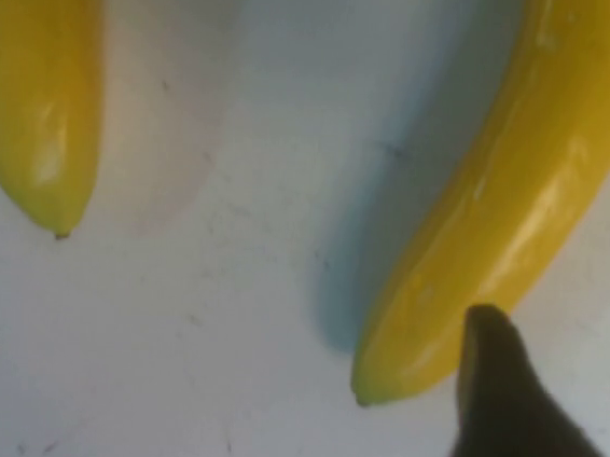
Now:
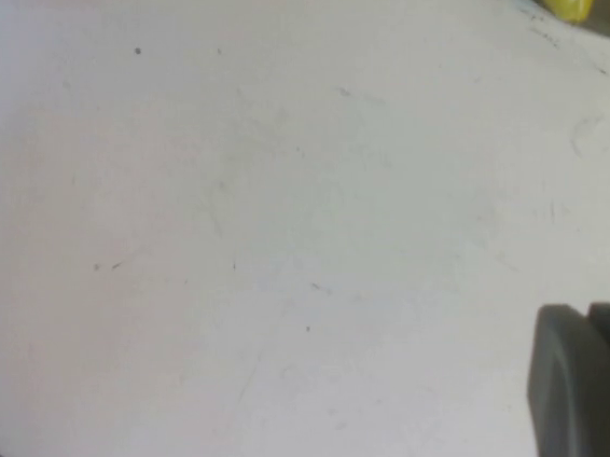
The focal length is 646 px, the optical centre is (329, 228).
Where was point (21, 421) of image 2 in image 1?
out of view
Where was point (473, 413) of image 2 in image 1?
out of view
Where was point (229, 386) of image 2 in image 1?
out of view
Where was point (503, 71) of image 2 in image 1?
out of view
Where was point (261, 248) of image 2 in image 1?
[288, 401]
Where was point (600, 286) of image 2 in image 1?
out of view
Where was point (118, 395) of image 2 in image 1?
out of view
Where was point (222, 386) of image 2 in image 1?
out of view
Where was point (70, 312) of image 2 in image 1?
out of view
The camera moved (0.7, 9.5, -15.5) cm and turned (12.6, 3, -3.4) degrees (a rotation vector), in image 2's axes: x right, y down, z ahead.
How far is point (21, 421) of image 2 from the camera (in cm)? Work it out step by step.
In image 1: out of view, so can't triangulate
Depth ≈ 36.9 cm
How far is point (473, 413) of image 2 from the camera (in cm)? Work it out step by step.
In image 1: out of view, so can't triangulate
Depth ≈ 35.3 cm
